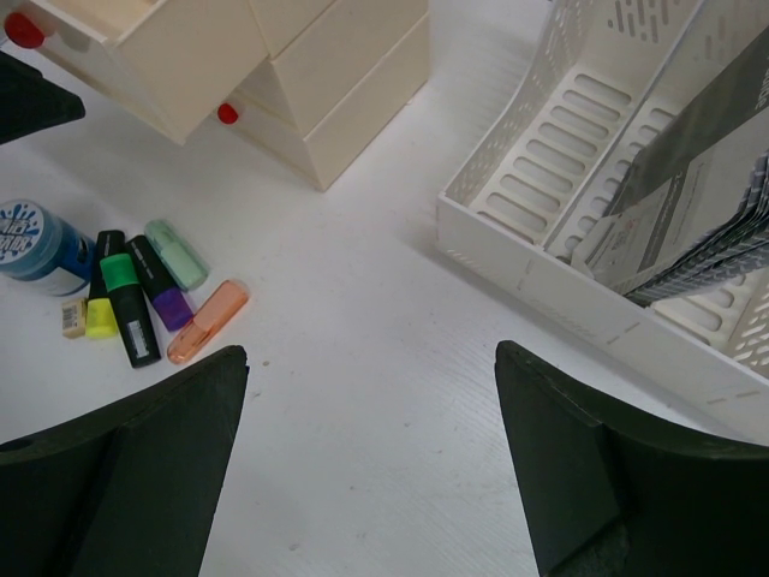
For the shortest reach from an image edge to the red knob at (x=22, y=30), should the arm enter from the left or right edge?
left
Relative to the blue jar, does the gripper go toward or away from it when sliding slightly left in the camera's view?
toward
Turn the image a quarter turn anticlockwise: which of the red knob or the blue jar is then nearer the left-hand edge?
the red knob
